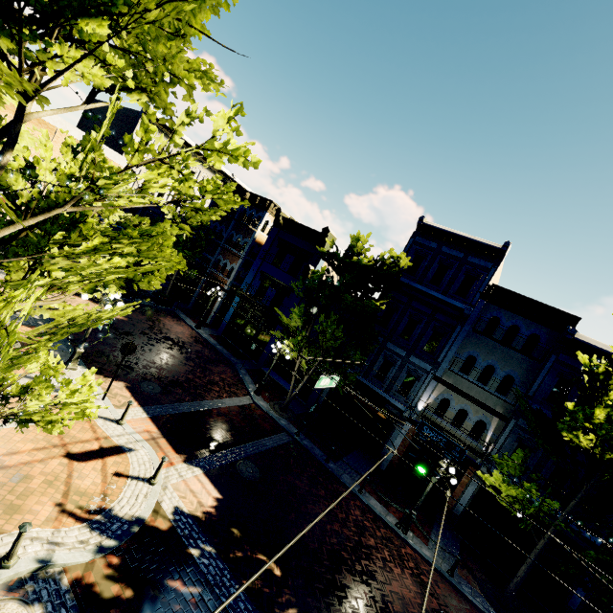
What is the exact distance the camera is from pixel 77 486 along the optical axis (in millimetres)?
7879

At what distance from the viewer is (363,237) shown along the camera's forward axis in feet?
54.3

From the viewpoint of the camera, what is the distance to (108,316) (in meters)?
4.75

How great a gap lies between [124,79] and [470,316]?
715 inches

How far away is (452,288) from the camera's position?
1817cm

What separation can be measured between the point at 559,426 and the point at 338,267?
1239 centimetres

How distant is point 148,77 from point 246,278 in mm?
21950

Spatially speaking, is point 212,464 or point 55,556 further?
point 212,464

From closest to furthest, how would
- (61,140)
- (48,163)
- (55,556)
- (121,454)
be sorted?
(48,163) < (55,556) < (121,454) < (61,140)

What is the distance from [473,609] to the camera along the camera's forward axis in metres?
11.1

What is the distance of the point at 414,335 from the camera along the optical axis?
1898 cm

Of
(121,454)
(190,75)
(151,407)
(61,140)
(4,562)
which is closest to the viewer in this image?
(190,75)

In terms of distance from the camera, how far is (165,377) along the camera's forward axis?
1509cm

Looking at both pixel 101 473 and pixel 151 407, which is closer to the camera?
pixel 101 473

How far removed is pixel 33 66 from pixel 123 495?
9.43 meters

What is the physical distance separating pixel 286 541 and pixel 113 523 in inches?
201

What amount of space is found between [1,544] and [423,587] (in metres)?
12.4

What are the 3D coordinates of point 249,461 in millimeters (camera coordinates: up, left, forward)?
(-6269, 2310, 12422)

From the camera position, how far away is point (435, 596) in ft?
35.3

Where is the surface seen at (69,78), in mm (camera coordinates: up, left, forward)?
(2363, 2452, 3170)

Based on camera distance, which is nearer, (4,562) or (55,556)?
(4,562)

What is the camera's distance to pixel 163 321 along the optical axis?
22.1m

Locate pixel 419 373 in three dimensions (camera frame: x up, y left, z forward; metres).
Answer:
(-3.92, -6.62, 18.03)
